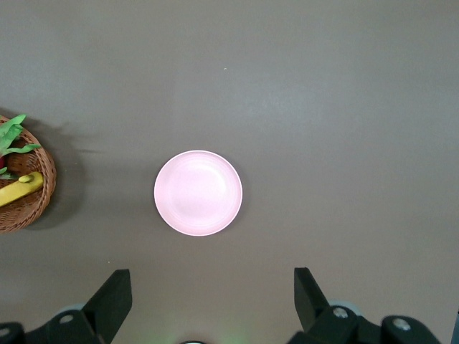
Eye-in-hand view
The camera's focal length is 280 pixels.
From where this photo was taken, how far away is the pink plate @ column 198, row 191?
About 0.641 m.
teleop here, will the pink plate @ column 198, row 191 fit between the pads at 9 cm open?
Nope.
